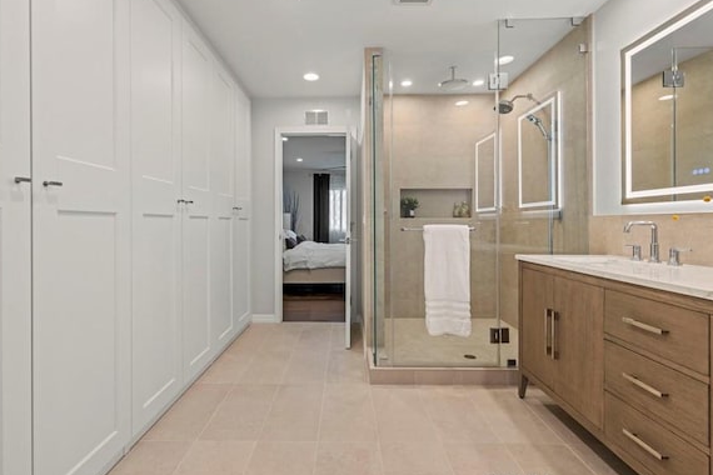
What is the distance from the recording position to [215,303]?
9.61ft

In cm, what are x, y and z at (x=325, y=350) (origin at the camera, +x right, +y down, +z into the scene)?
(-27, 97, 327)

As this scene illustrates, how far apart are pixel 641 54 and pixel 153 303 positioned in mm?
3013

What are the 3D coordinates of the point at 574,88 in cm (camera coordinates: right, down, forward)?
(153, -105, 268)

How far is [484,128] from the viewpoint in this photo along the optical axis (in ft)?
8.98

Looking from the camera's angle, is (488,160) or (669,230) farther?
(488,160)

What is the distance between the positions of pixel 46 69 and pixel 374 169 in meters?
1.92

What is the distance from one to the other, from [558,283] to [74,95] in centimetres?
229

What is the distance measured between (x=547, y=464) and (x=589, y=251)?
142cm

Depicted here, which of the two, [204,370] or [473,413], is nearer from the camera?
[473,413]

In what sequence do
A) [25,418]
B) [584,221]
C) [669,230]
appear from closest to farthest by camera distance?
[25,418] < [669,230] < [584,221]

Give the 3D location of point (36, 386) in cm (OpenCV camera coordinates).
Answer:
(-103, 48, 120)

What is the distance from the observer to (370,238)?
111 inches

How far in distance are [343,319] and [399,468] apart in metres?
2.74

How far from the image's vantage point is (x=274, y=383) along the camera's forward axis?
2562 millimetres

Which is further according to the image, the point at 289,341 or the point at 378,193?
the point at 289,341

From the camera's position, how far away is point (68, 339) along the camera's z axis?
1.34 meters

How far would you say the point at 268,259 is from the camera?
4181 millimetres

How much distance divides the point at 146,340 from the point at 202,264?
0.82 m

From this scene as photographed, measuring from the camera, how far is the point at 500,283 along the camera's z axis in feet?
9.02

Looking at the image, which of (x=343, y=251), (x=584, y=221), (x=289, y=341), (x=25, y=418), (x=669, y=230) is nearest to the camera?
(x=25, y=418)

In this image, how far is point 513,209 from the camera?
9.18ft

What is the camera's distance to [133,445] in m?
1.79
